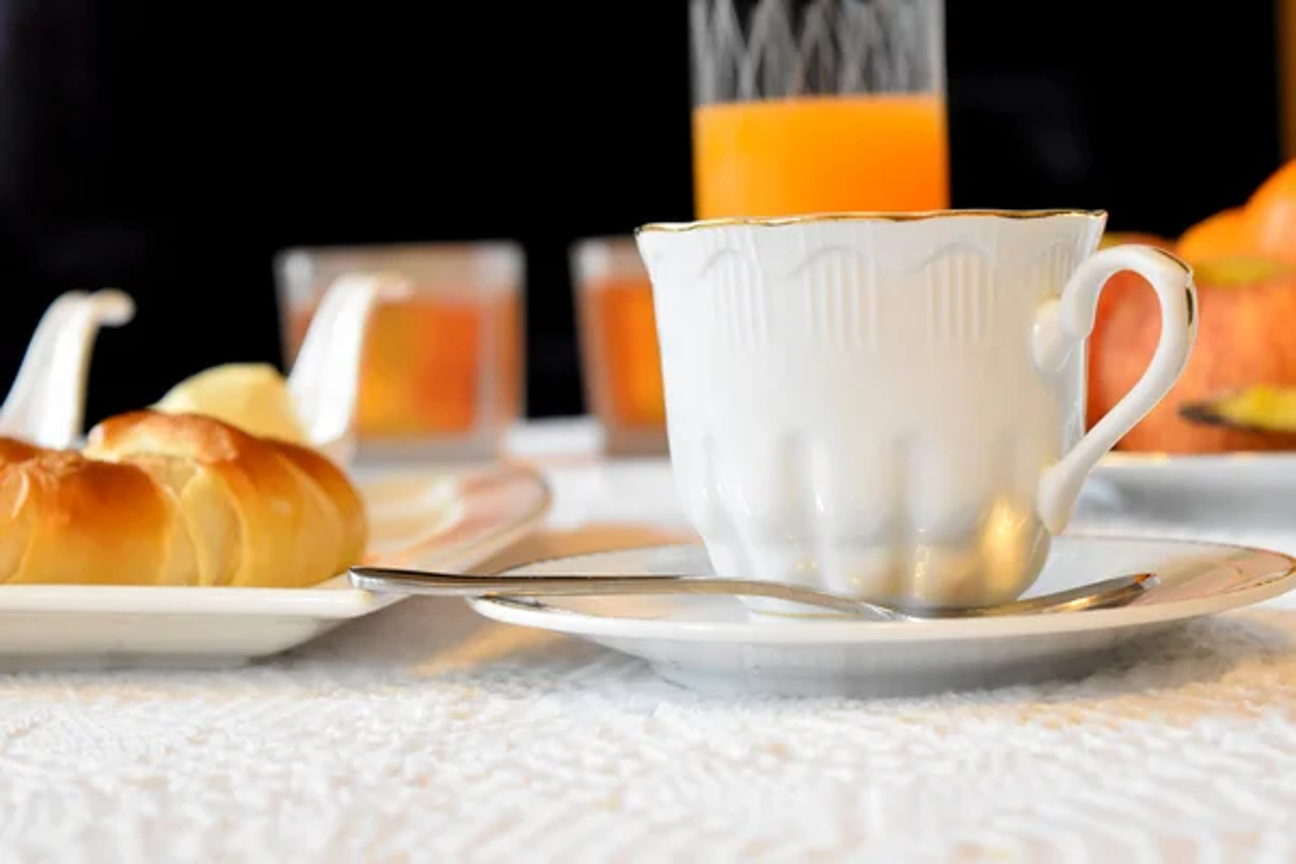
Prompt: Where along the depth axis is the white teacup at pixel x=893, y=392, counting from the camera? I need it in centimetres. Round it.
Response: 46

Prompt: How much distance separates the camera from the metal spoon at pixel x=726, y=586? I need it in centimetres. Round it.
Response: 45

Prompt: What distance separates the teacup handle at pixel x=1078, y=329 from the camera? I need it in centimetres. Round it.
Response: 46

